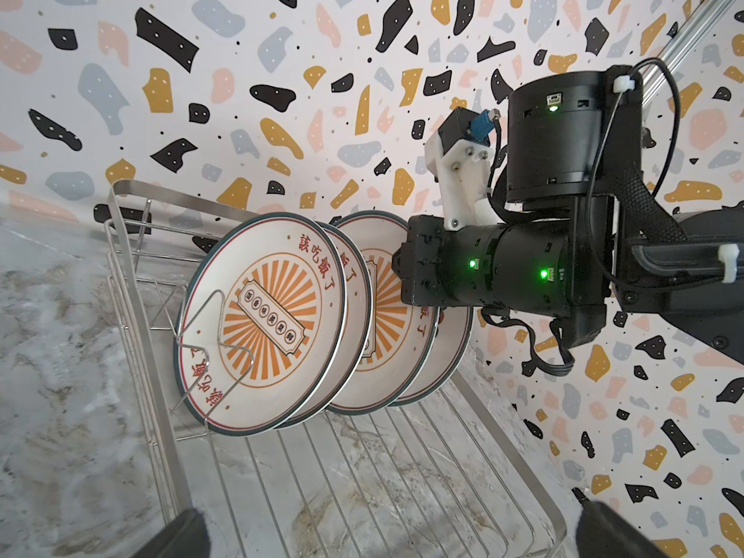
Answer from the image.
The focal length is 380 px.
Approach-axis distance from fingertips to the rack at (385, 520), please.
around 0.181 m
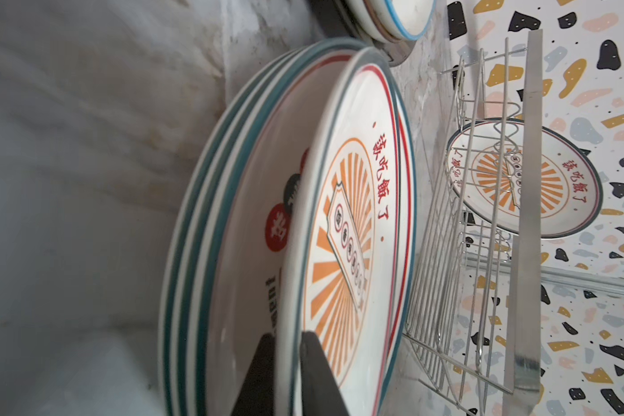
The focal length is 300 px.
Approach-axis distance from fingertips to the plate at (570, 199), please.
around 0.238 m
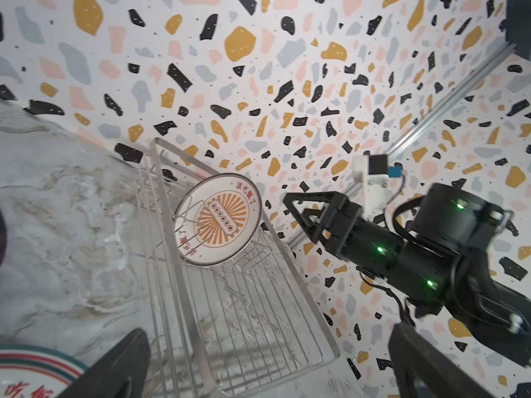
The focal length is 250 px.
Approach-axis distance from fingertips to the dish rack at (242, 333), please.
around 0.223 m
